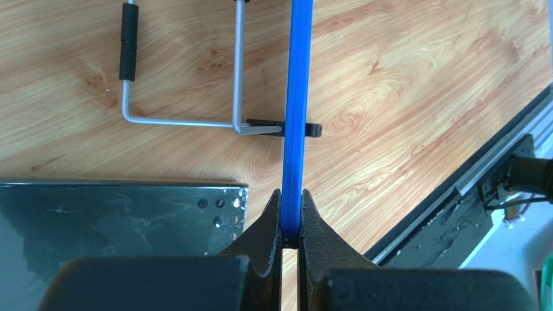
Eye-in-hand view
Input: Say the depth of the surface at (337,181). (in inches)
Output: 14.2 inches
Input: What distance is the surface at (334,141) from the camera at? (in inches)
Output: 13.9 inches
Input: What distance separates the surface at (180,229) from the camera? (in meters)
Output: 0.264 meters
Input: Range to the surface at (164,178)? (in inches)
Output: 10.5 inches
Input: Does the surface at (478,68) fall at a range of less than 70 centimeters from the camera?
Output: Yes
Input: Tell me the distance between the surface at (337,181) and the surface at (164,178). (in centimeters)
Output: 18.5 centimeters
